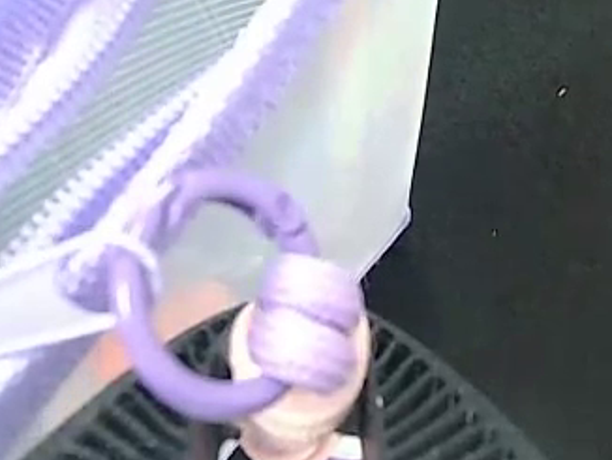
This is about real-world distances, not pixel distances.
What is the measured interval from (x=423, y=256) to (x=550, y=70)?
3.67 inches

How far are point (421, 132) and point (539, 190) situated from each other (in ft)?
0.17

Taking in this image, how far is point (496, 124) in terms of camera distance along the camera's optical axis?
0.32 metres

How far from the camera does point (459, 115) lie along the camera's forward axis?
32.3 cm

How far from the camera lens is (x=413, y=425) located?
4.17 inches

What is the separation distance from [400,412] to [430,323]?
0.669 feet

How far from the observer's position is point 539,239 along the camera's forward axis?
0.32 meters

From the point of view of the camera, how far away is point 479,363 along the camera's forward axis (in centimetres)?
30.9

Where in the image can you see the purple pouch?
(184, 30)

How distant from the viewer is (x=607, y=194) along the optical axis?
0.32 meters

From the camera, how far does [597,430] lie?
0.31m

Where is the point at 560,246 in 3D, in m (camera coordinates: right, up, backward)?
(0.097, -0.007, -0.319)

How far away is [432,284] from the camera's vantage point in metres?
0.31

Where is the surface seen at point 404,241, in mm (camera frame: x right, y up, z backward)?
(37, -4, -313)
